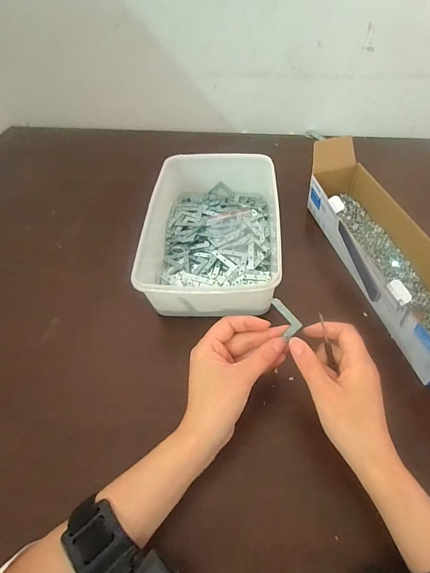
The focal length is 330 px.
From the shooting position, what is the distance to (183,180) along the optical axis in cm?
56.2

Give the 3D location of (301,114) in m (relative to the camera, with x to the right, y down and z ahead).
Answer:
(0.191, -0.377, 0.688)

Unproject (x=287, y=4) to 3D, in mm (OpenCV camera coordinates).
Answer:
(128, -492, 541)

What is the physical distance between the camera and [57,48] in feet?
2.554

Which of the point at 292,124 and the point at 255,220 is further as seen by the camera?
the point at 292,124

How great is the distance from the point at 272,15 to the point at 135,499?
0.726 metres

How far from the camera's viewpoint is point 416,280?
1.406ft

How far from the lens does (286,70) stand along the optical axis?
62.6 cm

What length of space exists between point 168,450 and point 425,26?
2.485 feet

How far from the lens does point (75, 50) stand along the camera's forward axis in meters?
0.775

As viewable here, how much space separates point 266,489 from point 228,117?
706 mm

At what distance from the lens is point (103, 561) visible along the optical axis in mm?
261

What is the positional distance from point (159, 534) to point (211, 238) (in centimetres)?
34.0

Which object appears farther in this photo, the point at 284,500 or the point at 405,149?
the point at 405,149

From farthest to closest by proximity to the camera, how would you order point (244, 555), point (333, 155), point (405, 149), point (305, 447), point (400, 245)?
point (405, 149), point (333, 155), point (400, 245), point (305, 447), point (244, 555)

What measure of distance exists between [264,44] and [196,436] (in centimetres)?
67.0

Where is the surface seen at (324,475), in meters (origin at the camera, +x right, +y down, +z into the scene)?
(0.108, 0.182, 0.321)

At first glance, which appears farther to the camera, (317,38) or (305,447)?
(317,38)

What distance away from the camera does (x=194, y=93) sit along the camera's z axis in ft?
2.331

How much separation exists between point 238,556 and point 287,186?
2.057 ft

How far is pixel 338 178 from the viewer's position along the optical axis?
1.719ft

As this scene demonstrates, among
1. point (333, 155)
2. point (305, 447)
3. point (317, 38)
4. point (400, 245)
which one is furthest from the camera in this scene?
point (317, 38)

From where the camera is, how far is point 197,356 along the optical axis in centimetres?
32.6
